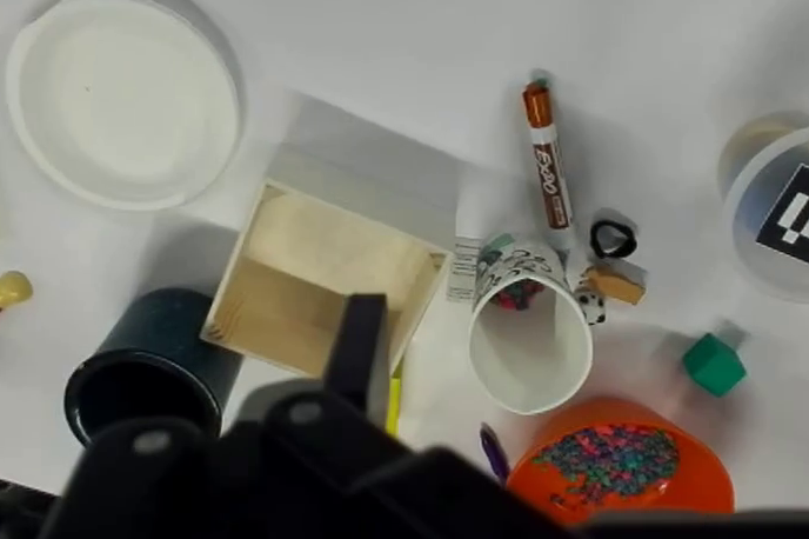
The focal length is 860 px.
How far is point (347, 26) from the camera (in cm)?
56.6
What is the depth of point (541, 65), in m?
0.58
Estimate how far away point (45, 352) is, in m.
0.68
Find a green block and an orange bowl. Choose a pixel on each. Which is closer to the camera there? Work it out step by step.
Green block: pixel (714, 365), depth ≈ 64.1 cm
Orange bowl: pixel (614, 459), depth ≈ 70.7 cm
Comparison: 64.1 < 70.7
Closer to the camera: green block
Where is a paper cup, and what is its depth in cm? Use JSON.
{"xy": [530, 339], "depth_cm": 60.9}
